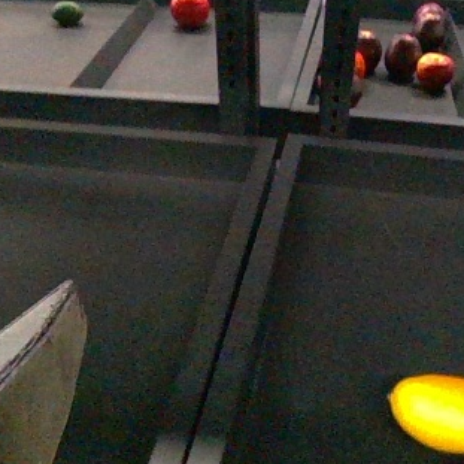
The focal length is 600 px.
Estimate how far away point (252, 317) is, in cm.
58.8
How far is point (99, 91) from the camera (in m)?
0.98
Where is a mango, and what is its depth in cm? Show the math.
Location: (461, 417)
Opposite edges: (459, 453), (463, 377)
Size in pixels = sqrt((463 - 459)^2 + (453 - 377)^2) = 76 px
Physical size ≈ 6.4 cm
Depth = focal length * physical size / size in pixels = 600 * 6.4 / 76 = 50.5 cm
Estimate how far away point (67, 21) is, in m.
1.49
